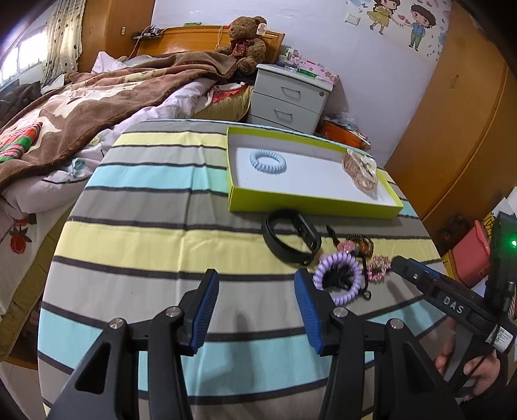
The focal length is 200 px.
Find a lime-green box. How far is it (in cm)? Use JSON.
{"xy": [309, 201], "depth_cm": 21.7}
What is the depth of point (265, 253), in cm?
19.1
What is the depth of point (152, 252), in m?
0.162
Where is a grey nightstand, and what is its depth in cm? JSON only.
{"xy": [290, 97], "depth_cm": 86.3}
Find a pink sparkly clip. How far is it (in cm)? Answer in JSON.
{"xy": [380, 267], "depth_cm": 20.2}
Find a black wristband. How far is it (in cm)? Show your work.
Position in the image: (307, 234)
Edge pixels: (269, 213), (313, 260)
Apparent span = sqrt((313 - 269)**2 + (260 - 213)**2) = 64 px
Real span ~ 6.6 cm
Distance = focal length * real span / apparent span = 200 * 6.6 / 64 = 20.6 cm
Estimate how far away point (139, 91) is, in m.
0.601
